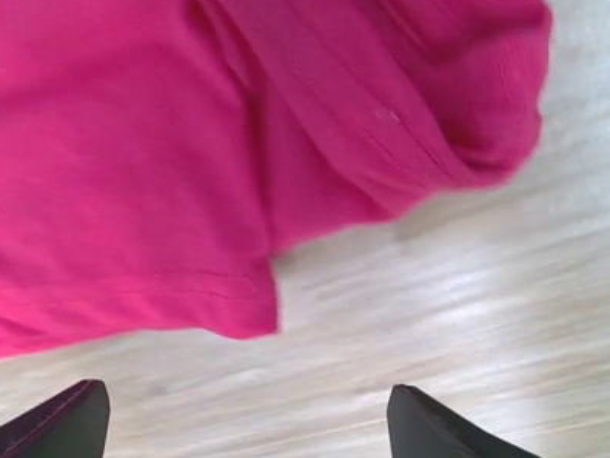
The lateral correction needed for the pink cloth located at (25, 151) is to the left.
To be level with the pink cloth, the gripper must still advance 0.072 meters.
